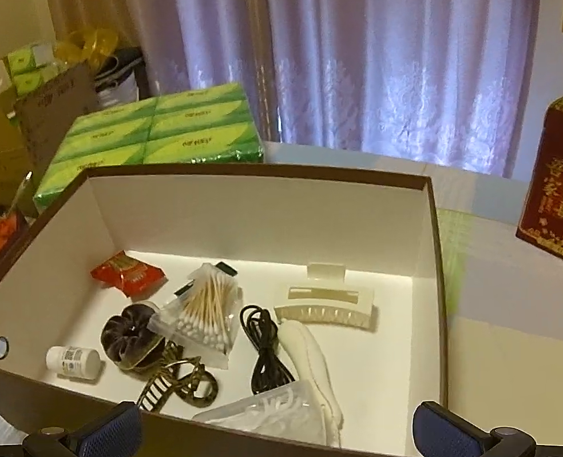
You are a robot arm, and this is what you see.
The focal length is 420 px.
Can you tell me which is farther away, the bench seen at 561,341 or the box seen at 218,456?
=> the bench
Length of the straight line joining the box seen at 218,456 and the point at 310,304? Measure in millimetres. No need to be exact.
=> 177 mm
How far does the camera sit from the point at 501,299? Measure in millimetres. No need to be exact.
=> 383 mm
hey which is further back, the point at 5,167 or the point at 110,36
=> the point at 110,36
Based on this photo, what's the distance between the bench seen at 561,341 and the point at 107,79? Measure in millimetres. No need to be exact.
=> 1442 mm
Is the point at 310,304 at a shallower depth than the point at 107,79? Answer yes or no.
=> yes
